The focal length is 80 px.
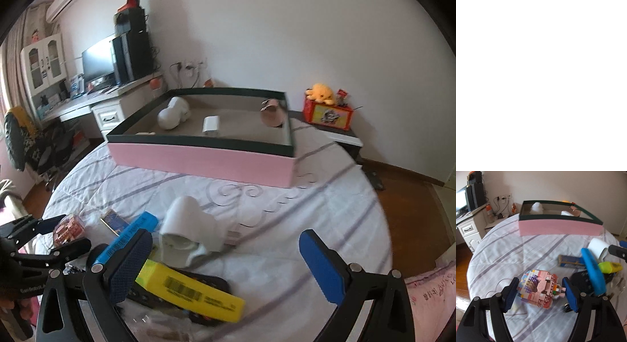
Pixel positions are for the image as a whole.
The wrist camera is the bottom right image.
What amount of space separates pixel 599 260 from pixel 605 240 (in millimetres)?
135

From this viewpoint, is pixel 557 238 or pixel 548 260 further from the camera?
pixel 557 238

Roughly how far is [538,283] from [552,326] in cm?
6.7

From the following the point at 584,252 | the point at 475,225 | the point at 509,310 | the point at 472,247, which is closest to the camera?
the point at 509,310

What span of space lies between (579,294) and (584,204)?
1673 millimetres

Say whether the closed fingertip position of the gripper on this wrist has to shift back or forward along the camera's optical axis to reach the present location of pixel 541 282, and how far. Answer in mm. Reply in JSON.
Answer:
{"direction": "back", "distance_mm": 32}

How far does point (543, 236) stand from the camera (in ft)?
0.685

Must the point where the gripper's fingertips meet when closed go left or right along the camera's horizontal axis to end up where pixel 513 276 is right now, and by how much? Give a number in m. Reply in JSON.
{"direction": "left", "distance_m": 0.044}

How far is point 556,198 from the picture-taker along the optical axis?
1041mm

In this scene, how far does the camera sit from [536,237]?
205mm

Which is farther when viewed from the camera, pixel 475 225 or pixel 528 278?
pixel 475 225

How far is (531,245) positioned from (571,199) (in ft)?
4.639

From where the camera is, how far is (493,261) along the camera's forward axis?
146 millimetres

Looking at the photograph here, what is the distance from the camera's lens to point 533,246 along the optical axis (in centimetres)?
18.0

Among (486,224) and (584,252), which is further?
(486,224)

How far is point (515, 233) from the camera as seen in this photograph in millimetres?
215

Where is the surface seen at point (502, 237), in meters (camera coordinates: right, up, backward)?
(-0.107, 0.053, -0.201)

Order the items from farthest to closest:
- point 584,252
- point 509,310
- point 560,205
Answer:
point 560,205, point 584,252, point 509,310

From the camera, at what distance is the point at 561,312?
0.093 metres

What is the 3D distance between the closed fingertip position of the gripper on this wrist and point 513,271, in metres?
0.046

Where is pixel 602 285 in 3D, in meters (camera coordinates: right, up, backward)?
(0.094, -0.044, -0.091)

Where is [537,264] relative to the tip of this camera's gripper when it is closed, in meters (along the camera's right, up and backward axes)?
(-0.004, 0.021, -0.018)

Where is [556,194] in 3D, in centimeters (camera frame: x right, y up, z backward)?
(24.3, 98.0, -99.0)

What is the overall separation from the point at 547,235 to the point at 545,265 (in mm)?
101

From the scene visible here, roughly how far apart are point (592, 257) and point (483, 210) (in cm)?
118.9

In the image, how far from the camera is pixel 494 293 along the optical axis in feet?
0.341

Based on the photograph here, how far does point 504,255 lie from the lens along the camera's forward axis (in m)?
0.158
